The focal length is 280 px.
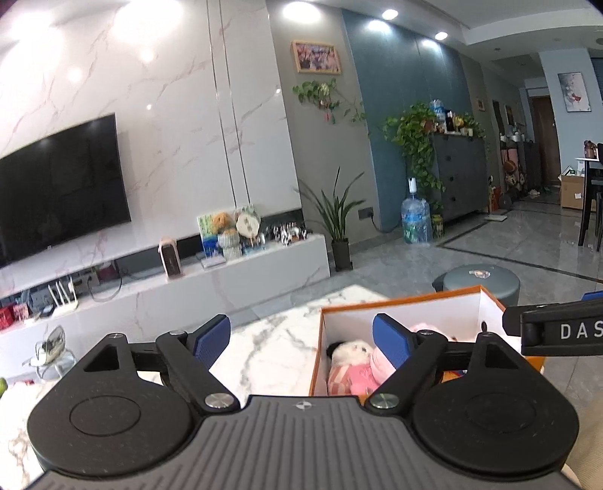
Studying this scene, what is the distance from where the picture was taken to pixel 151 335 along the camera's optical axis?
1467mm

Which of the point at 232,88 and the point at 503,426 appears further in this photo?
the point at 232,88

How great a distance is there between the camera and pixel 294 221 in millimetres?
2113

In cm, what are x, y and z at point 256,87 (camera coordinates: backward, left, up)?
(-178.2, 34.4, 120.5)

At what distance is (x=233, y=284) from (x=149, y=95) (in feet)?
4.549

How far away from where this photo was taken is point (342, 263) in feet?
6.850

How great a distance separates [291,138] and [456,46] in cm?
328.2

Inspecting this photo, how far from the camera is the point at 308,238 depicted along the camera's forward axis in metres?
1.907

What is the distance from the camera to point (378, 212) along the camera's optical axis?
2.506 metres

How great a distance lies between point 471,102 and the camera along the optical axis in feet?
10.225

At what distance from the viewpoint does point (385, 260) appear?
2162 millimetres

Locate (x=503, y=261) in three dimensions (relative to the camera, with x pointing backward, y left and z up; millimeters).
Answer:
(-1681, -1466, -67)

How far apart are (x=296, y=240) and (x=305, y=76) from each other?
1.352 m

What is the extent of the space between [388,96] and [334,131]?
2.658 feet

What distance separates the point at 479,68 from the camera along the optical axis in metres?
3.186

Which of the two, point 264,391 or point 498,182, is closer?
point 264,391

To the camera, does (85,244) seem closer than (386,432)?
No

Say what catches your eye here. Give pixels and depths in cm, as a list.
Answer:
- box (400, 302): 44.8 cm
